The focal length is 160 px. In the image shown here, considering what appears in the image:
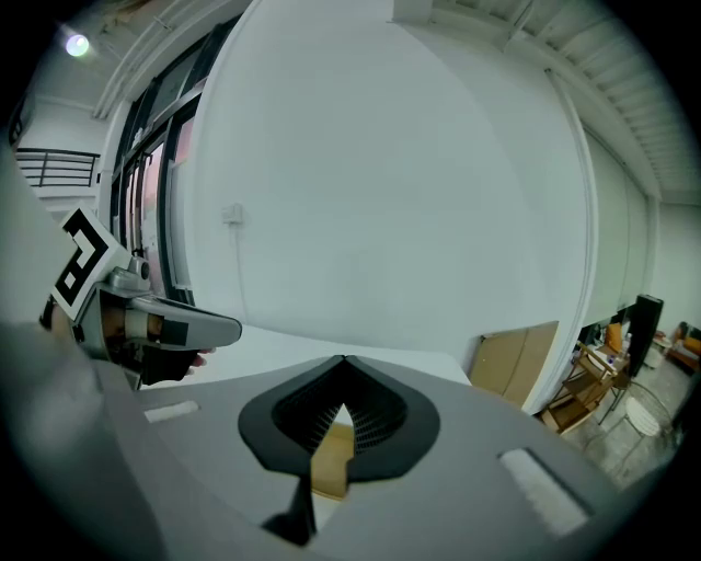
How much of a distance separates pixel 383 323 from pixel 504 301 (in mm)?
528

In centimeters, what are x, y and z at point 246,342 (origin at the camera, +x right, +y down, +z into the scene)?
(-38.3, 23.6, 53.4)

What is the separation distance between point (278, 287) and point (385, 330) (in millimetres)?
462

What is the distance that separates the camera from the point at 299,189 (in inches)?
21.73

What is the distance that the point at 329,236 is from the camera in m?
0.58

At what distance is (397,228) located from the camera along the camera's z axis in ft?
1.79

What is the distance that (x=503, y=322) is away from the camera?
1.852 ft

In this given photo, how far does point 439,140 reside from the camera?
17.74 inches

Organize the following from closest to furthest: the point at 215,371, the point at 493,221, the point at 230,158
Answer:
the point at 215,371
the point at 493,221
the point at 230,158

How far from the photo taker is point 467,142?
436 millimetres

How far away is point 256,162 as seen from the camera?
54.3 cm

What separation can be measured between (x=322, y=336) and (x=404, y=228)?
530 mm

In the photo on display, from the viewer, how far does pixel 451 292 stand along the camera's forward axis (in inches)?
22.35

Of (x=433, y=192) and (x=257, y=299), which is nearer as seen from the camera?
(x=433, y=192)

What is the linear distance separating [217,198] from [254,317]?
0.58 m

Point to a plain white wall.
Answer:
(382, 163)

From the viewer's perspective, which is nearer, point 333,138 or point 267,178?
point 333,138

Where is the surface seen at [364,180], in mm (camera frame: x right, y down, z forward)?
(47, -338, 520)
